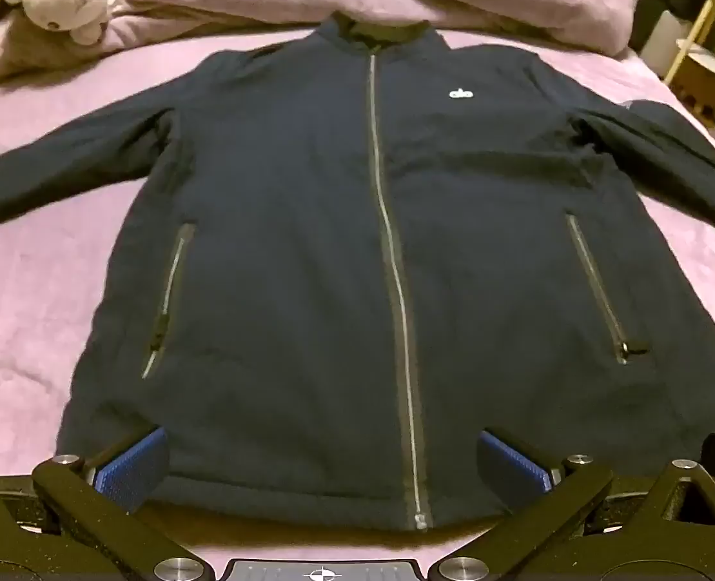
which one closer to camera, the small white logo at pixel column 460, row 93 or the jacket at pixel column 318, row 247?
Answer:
The closer one is the jacket.
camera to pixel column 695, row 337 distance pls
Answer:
That's 33.8 cm.
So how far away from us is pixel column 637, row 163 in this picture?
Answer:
48.2 cm or so.
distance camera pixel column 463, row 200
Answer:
44.0 cm from the camera.
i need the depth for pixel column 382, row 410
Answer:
Roughly 30.8 cm from the viewpoint.
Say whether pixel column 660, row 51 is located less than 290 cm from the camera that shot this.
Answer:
Yes
